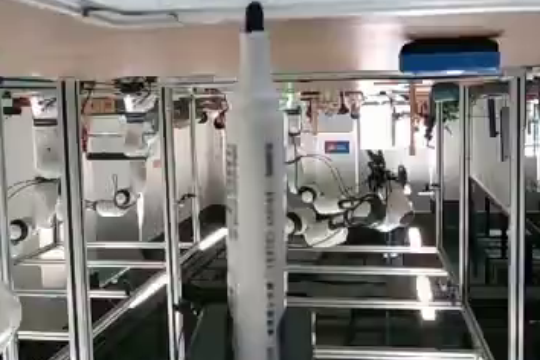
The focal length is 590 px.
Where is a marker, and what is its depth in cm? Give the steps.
Pixel: (255, 144)
Edges: (228, 252), (284, 252)
Apparent span = 284 - 228 = 56 px
Real span: about 1.4 cm
Depth = focal length * real span / apparent span = 590 * 1.4 / 56 = 14.8 cm
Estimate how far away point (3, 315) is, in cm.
75.1
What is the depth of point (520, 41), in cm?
70.5
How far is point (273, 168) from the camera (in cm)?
13.6
